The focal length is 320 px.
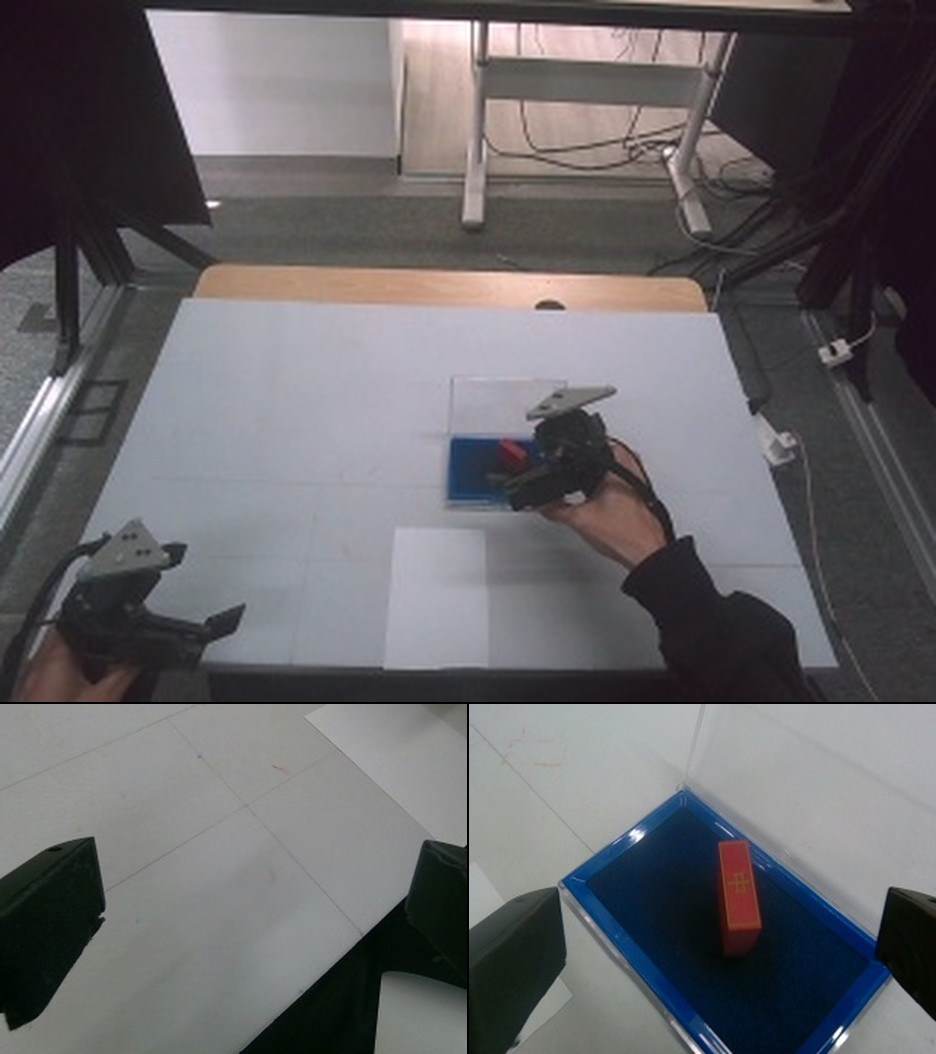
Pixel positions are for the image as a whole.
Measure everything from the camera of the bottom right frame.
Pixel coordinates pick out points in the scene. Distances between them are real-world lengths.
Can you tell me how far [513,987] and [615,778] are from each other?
0.540 feet

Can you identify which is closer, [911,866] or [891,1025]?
[891,1025]

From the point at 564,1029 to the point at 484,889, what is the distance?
0.091 metres

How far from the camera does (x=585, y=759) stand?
0.211 metres

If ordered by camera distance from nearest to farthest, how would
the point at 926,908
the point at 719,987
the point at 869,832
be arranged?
1. the point at 926,908
2. the point at 719,987
3. the point at 869,832

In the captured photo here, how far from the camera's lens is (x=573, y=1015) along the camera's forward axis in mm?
141

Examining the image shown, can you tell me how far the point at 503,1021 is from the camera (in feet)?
0.206

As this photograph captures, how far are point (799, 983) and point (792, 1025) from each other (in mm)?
17

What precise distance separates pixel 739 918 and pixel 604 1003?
0.084 metres

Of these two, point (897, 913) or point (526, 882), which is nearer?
point (897, 913)

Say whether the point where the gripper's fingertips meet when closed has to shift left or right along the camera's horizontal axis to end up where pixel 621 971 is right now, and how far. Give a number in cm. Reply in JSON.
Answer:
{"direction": "left", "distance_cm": 4.3}

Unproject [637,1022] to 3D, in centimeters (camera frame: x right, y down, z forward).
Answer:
(-2.9, 6.4, 14.0)

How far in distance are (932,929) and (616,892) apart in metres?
0.120

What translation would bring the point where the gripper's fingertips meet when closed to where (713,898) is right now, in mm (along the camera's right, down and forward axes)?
(1, 3, 35)

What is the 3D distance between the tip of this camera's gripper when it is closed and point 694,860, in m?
0.048

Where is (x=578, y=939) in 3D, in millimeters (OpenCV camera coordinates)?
(-62, 30, 156)

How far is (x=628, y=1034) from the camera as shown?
0.451 feet

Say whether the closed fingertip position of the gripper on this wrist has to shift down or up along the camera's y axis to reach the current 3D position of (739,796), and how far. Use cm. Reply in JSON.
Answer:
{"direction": "up", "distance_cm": 5.7}

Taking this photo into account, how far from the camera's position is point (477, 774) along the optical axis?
8.17 inches

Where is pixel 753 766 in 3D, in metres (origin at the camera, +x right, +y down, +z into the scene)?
(0.032, -0.073, 0.205)

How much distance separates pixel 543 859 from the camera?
17.8 cm

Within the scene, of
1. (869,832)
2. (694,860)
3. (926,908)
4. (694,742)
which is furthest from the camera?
(694,742)

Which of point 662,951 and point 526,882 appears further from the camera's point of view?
point 526,882

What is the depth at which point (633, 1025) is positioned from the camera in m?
0.139

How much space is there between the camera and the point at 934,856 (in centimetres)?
17.4

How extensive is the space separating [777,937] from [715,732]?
152mm

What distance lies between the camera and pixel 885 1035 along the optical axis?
5.37 inches
